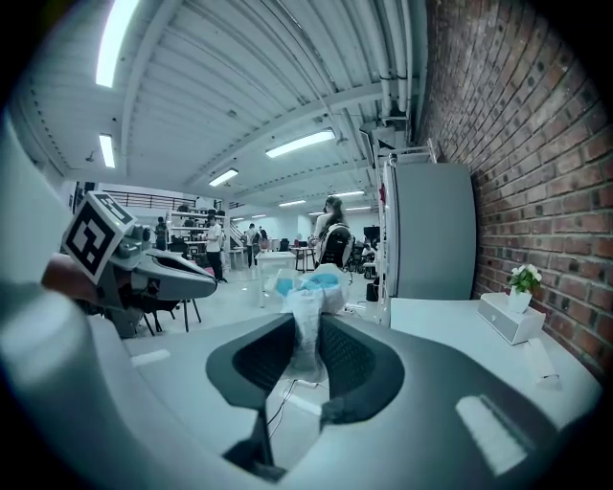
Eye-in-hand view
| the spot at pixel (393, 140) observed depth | 171.8 centimeters |
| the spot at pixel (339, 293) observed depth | 11.2 centimeters |
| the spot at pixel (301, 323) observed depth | 10.0 centimeters |
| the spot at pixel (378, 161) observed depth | 128.3 centimeters |
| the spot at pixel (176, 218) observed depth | 347.9 centimeters |
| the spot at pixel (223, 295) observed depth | 240.8 centimeters |
